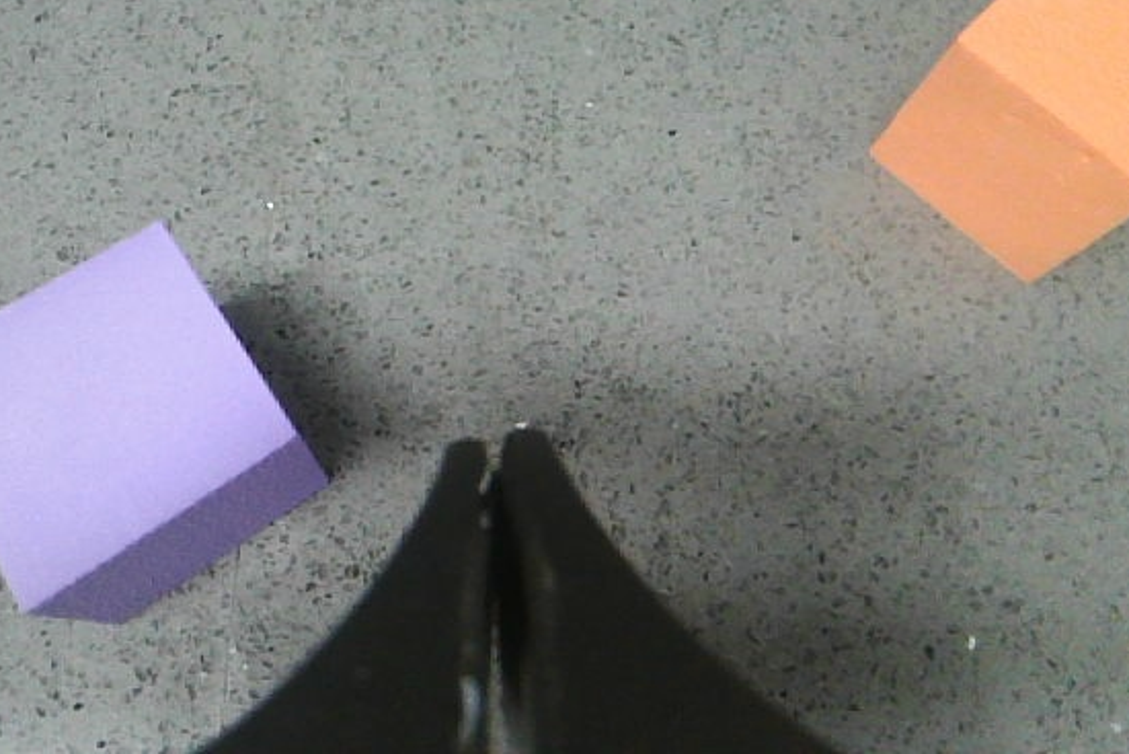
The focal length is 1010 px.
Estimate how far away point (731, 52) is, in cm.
32.3
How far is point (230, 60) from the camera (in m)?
0.313
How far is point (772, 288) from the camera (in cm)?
29.3
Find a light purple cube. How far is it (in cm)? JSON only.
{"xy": [118, 444], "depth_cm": 20.9}
